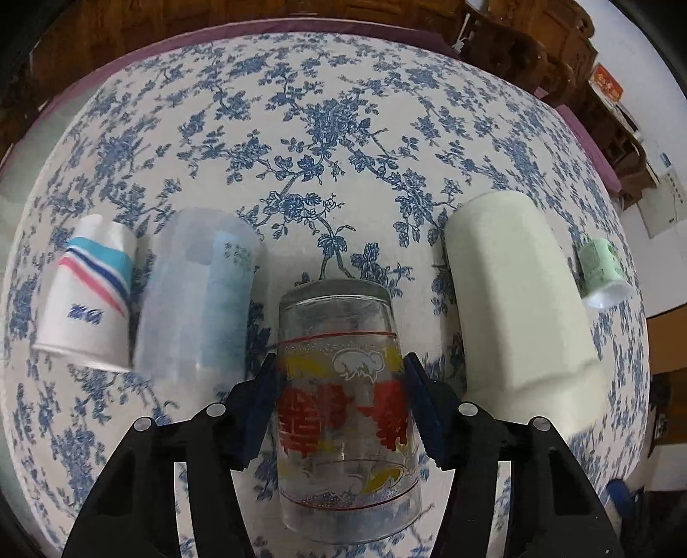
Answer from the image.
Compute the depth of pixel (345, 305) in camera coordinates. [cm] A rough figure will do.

It's 11 centimeters away.

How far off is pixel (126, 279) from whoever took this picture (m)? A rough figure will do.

That's 0.12 meters.

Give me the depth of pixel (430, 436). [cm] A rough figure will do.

Around 7 centimeters.

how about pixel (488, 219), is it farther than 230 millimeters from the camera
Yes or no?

No.

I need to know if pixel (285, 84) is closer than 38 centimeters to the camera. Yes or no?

Yes.

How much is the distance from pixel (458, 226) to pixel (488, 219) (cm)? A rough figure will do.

Approximately 2 centimeters.

